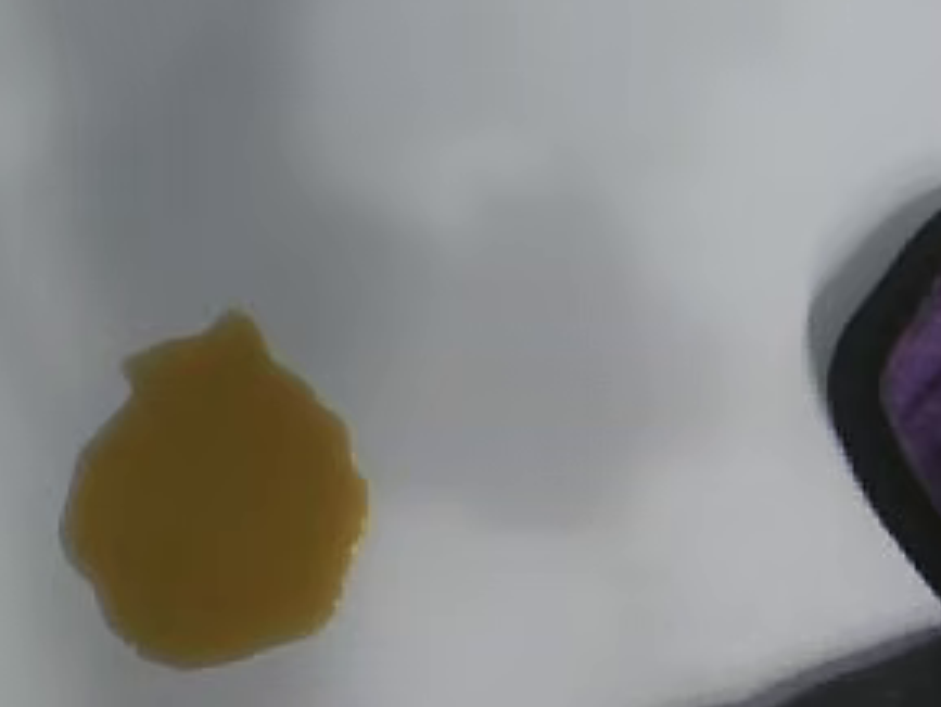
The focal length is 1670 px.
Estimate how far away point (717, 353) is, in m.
0.295
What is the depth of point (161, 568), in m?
0.333
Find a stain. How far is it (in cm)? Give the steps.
Location: (223, 496)
Opposite edges: (141, 357), (283, 642)
Size in the image = √((283 − 141)² + (642 − 357)²) = 318 px
True size ≈ 6.4 cm
Distance = focal length × true size / size in the image = 1670 × 6.4 / 318 = 33.6 cm
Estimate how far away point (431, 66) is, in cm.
31.7
